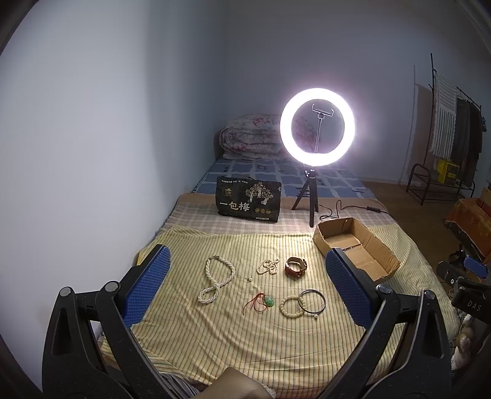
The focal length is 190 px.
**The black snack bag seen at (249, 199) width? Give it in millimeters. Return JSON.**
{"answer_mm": 146}

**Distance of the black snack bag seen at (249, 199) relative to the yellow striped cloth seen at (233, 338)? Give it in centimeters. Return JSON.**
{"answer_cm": 46.0}

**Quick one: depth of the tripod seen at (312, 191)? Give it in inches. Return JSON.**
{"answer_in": 25.6}

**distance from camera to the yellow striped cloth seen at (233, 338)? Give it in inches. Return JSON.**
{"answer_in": 12.0}

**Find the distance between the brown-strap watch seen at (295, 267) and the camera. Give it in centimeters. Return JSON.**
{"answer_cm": 48.1}

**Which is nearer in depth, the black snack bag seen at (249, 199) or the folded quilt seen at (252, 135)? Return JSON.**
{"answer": "black snack bag"}

